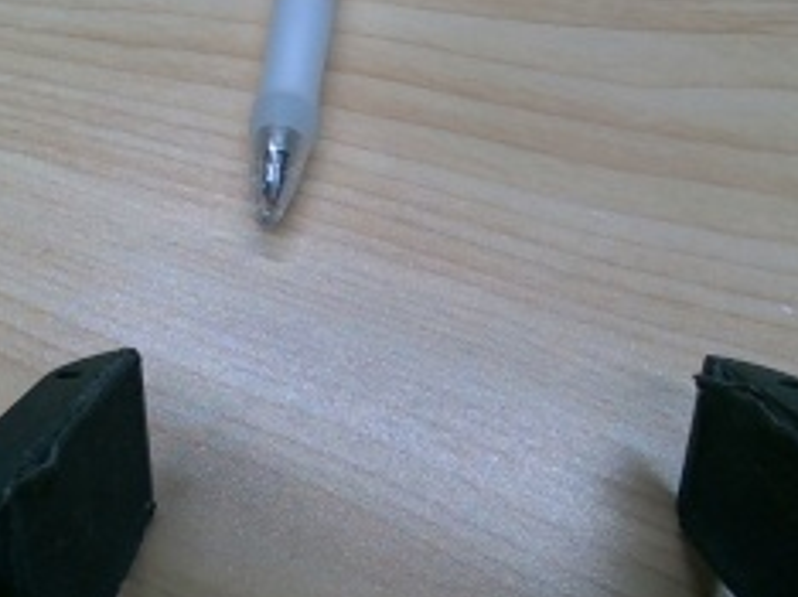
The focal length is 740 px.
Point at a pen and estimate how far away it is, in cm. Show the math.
Pixel: (298, 49)
Endpoints: (260, 90), (317, 100)
Apparent size = sqrt((317 - 260)^2 + (100 - 90)^2) = 58 px
Physical size: about 1.0 cm
Depth = focal length * physical size / apparent size = 740 * 1.0 / 58 = 12.8 cm
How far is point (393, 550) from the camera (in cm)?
10.2
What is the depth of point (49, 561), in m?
0.07
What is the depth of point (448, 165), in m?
0.13
